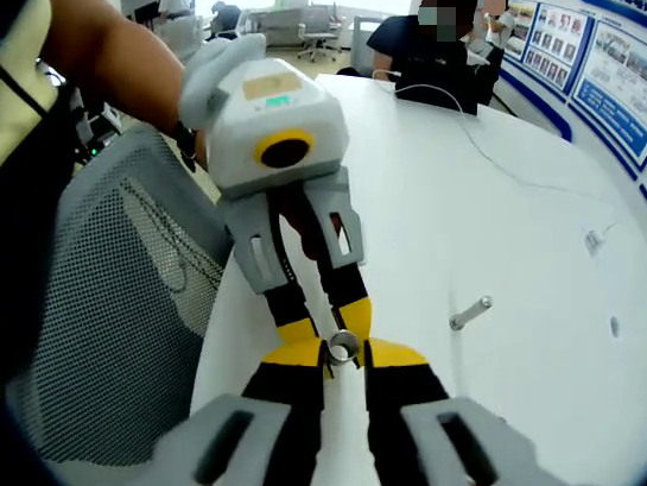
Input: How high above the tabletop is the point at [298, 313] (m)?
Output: 0.083
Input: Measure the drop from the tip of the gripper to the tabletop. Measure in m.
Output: 0.091
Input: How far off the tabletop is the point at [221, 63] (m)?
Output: 0.199
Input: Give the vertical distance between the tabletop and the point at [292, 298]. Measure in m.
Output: 0.087
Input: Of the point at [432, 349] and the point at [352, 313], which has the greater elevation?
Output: point at [352, 313]
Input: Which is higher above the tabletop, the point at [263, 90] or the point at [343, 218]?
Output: point at [263, 90]
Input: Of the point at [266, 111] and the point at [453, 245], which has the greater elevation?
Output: point at [266, 111]
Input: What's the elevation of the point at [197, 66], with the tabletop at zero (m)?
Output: 0.200
